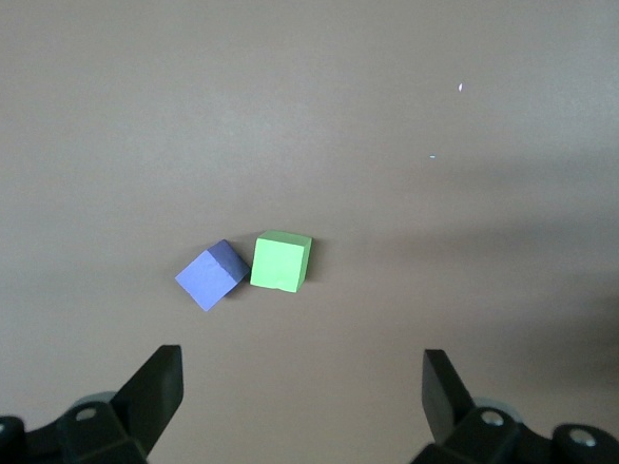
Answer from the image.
- axial distance tip to the blue-purple cube at (216,271): 34.7 centimetres
- the green cube at (282,252) L-R distance from jaws: left 4.8 centimetres
- the blue-purple cube at (216,271) left-right relation to gripper: left
- the green cube at (282,252) depth along approach from the jaw tips: 33.7 centimetres
